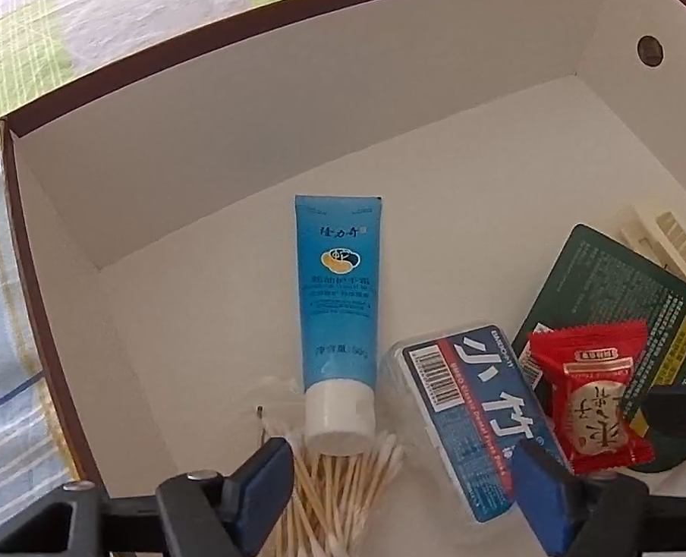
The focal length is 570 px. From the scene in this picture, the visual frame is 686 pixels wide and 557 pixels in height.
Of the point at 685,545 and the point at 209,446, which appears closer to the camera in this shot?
the point at 685,545

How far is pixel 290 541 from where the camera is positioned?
20.4 cm

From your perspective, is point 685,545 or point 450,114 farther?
point 450,114

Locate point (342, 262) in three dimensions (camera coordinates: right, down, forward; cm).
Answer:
(0.0, -0.7, 26.9)

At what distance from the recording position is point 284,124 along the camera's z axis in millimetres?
273

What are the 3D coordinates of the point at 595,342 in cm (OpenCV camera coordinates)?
(10.6, 2.6, 22.1)

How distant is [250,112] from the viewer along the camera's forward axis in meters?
0.252

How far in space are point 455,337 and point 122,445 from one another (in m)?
0.137

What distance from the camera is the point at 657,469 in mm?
230

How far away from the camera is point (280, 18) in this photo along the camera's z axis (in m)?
0.218

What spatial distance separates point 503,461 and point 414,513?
5.0 cm

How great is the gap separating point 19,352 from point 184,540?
23.8 cm

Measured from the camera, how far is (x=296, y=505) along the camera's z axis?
0.696ft

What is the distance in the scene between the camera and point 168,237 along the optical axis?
29.3 centimetres

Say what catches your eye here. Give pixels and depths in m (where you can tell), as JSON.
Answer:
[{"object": "blue tube", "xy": [339, 300], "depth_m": 0.254}, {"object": "red snack packet", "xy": [596, 398], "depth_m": 0.211}, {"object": "clear floss-pick case", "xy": [478, 421]}]

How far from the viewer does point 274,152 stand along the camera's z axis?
0.287 metres

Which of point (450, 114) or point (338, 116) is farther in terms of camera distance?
point (450, 114)

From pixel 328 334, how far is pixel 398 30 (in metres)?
0.146
